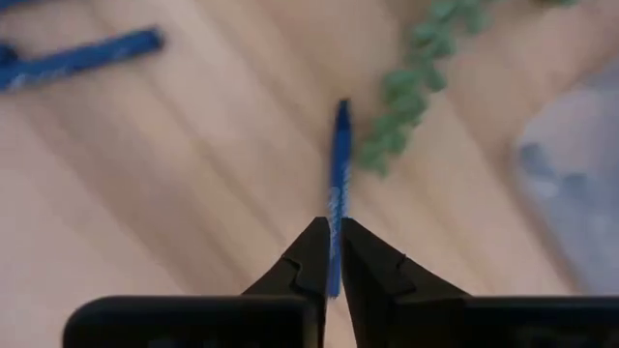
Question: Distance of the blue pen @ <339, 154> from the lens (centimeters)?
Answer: 13.1 centimeters

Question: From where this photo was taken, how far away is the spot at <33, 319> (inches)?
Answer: 5.6 inches

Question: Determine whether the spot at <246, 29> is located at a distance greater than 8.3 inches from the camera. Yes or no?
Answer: no

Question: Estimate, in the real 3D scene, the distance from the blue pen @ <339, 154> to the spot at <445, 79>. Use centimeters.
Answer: 5.3 centimeters

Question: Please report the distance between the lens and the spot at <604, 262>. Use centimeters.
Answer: 14.9 centimeters

